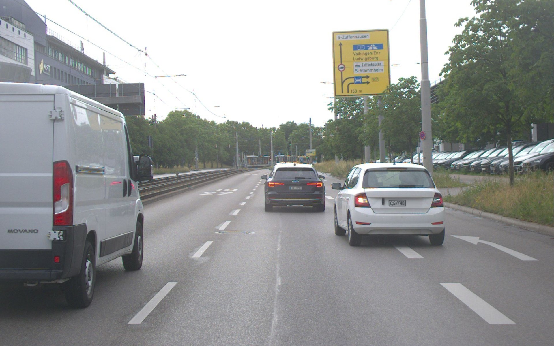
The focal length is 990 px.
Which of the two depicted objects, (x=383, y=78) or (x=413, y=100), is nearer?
(x=413, y=100)

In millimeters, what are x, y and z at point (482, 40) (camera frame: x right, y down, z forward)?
(6194, -3831, 29600)

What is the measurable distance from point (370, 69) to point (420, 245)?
40.1 meters

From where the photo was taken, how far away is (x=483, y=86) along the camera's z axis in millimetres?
29707

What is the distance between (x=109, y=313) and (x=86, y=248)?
0.68 meters

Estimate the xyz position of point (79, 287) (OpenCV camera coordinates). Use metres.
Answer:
(-1.82, 1.09, 9.21)

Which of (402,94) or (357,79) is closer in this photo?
(402,94)

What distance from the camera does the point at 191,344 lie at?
8.10 meters

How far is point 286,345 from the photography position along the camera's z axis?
318 inches

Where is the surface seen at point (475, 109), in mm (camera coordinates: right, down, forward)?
(5925, -1763, 29189)

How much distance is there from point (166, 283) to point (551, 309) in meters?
4.56

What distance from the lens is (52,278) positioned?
8.41 metres

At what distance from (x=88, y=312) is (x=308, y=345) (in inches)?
104

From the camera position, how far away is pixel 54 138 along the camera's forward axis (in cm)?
843

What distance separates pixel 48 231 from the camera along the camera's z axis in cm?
852

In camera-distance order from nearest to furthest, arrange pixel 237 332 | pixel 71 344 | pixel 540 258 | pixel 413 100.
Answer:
pixel 71 344
pixel 237 332
pixel 540 258
pixel 413 100

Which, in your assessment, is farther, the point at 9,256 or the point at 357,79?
the point at 357,79

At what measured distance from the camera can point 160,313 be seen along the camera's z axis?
9769 millimetres

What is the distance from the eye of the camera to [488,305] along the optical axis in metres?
10.3

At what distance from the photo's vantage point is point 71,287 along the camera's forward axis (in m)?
8.91

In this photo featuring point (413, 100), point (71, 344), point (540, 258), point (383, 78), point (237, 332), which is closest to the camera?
point (71, 344)

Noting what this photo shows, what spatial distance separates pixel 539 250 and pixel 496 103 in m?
13.5

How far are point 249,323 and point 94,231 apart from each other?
1.90 meters
